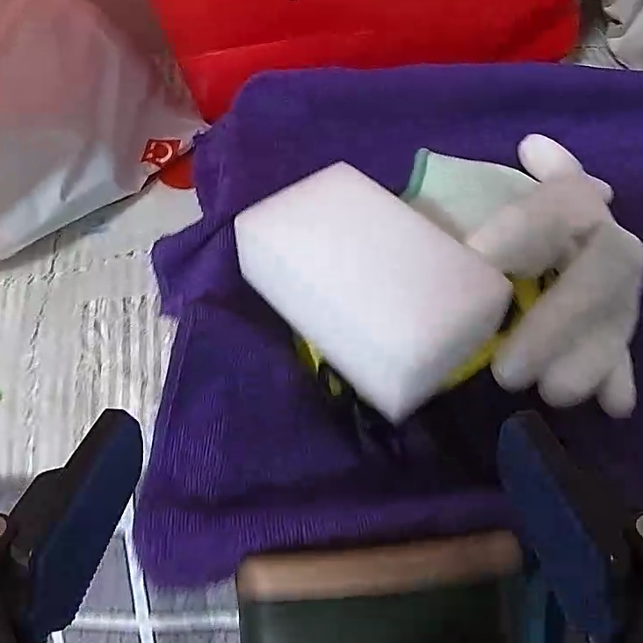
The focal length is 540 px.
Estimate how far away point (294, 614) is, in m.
0.121
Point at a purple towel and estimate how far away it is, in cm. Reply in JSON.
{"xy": [253, 466], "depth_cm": 16.6}
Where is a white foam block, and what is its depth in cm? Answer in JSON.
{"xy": [395, 303], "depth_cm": 15.4}
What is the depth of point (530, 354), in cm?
17.3
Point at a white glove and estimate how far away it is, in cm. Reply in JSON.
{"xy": [566, 347], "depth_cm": 17.6}
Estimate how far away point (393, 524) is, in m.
0.140
